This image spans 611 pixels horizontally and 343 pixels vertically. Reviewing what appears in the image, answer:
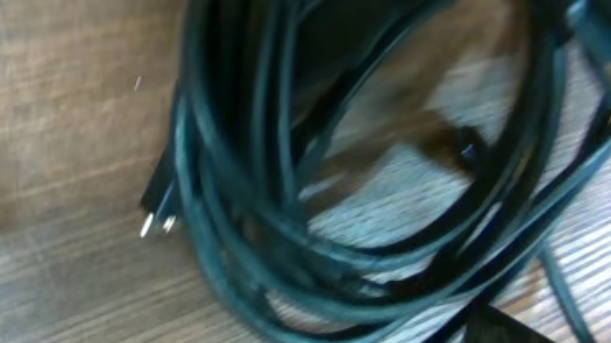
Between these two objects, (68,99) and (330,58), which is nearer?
(68,99)

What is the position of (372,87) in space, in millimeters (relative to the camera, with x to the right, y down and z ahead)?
(18, -23, 148)

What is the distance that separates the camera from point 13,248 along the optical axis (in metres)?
0.110

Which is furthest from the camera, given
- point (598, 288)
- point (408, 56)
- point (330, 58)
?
point (598, 288)

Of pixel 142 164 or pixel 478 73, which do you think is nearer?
pixel 142 164

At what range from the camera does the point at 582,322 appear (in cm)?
24.4

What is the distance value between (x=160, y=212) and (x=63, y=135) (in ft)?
0.098

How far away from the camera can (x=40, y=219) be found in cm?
11.1

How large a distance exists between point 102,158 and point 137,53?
0.081ft

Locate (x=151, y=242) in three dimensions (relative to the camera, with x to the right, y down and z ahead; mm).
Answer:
(-37, 17, 127)

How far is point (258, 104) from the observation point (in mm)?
109

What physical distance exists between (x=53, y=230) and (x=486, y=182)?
11.5 centimetres

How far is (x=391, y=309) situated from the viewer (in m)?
0.149

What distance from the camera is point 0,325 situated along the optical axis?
114 millimetres

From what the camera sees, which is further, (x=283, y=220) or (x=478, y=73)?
(x=478, y=73)

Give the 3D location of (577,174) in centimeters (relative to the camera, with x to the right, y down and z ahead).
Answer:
(8.4, 0.1, 18.1)

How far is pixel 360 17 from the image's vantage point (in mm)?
125

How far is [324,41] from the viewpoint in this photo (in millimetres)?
126

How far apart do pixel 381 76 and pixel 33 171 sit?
0.092 meters

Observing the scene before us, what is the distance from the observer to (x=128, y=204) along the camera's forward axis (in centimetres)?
12.1

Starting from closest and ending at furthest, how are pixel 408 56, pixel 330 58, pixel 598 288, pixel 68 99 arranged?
pixel 68 99 < pixel 330 58 < pixel 408 56 < pixel 598 288

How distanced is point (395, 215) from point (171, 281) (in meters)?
0.071

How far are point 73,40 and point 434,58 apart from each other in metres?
0.100
